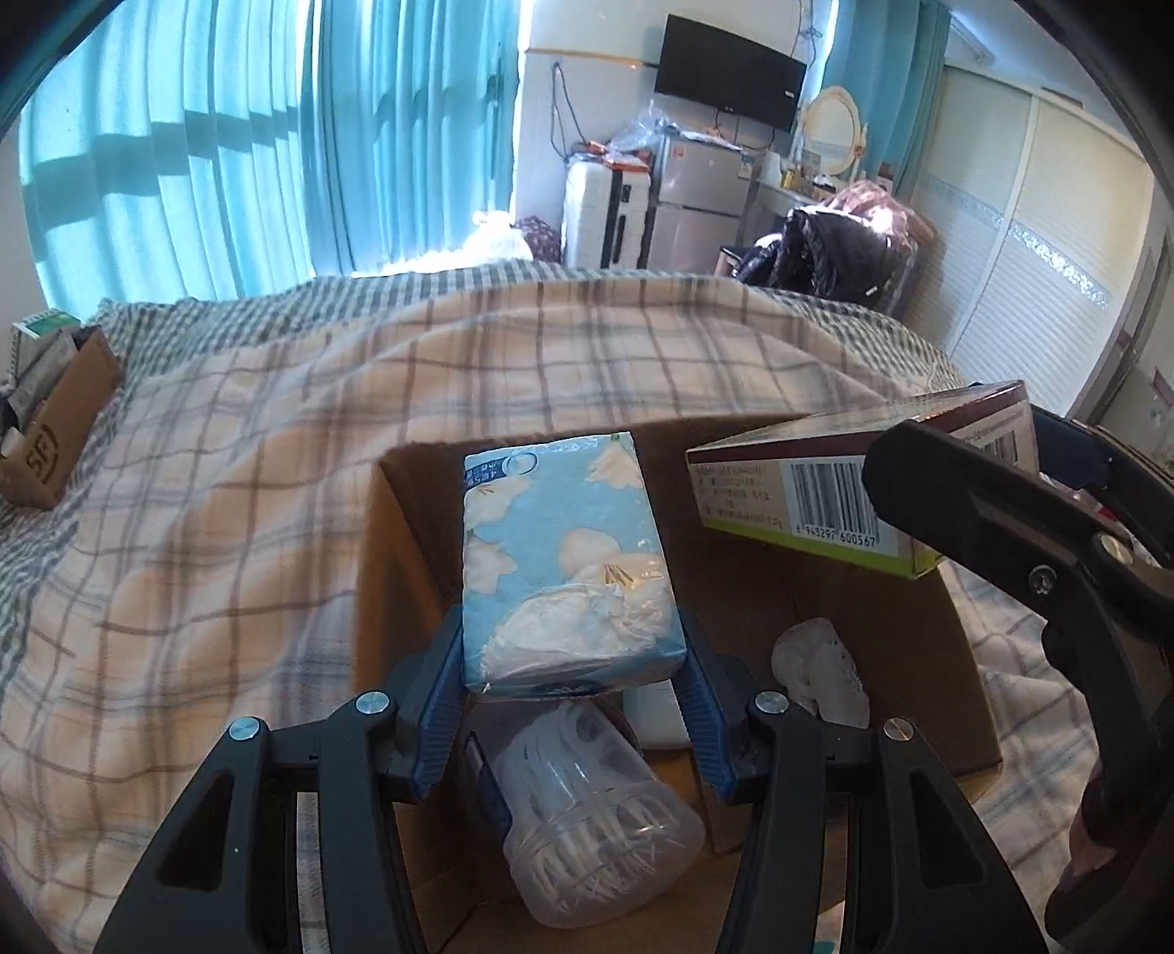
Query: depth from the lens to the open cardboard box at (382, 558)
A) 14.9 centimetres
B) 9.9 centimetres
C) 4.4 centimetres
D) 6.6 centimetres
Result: A
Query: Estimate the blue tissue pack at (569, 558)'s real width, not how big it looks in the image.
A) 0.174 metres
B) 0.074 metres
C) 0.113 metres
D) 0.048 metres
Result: D
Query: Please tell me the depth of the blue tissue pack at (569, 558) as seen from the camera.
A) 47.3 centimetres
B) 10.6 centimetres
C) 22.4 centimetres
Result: B
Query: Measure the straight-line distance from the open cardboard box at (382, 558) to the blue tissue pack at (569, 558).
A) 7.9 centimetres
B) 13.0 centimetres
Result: A
